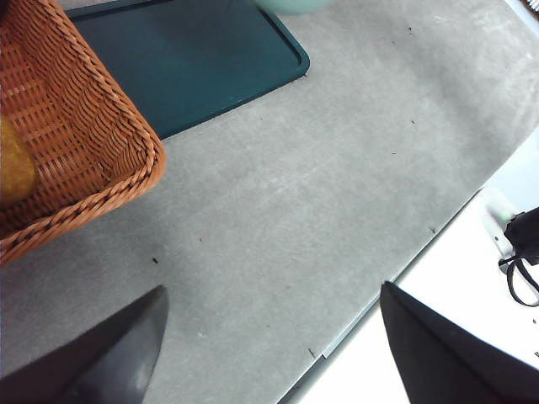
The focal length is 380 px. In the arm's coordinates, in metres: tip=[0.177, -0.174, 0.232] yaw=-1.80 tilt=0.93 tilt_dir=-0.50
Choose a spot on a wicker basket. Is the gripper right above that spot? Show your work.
Wicker basket: at (75, 127)
Spot straight below the gripper: (186, 372)
Error right in the image ≈ -0.118 m
Error up in the image ≈ 0.186 m
Image right, in the arm's axes = (cos(yaw), sin(yaw)) = (cos(-1.80), sin(-1.80)) = (-0.227, -0.974)
Image up, in the arm's axes = (-sin(yaw), cos(yaw)) = (0.974, -0.227)
Move = error right × image right + error up × image up = -0.118 × (-0.227, -0.974) + 0.186 × (0.974, -0.227) = (0.208, 0.073) m
New position = tip + move = (0.177, -0.174) + (0.208, 0.073) = (0.385, -0.101) m
Length of the move = √(0.208² + 0.073²) = 0.220 m
Lined up (within 0.02 m)? 0.220 ≥ 0.02, so no
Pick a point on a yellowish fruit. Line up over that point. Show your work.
Yellowish fruit: at (13, 172)
Spot straight below the gripper: (186, 372)
Error right in the image ≈ -0.137 m
Error up in the image ≈ 0.113 m
Image right, in the arm's axes = (cos(yaw), sin(yaw)) = (cos(-1.80), sin(-1.80)) = (-0.227, -0.974)
Image up, in the arm's axes = (-sin(yaw), cos(yaw)) = (0.974, -0.227)
Move = error right × image right + error up × image up = -0.137 × (-0.227, -0.974) + 0.113 × (0.974, -0.227) = (0.141, 0.108) m
New position = tip + move = (0.177, -0.174) + (0.141, 0.108) = (0.318, -0.066) m
Length of the move = √(0.141² + 0.108²) = 0.178 m
Already lined up (within 0.02 m)? 0.178 ≥ 0.02, so no
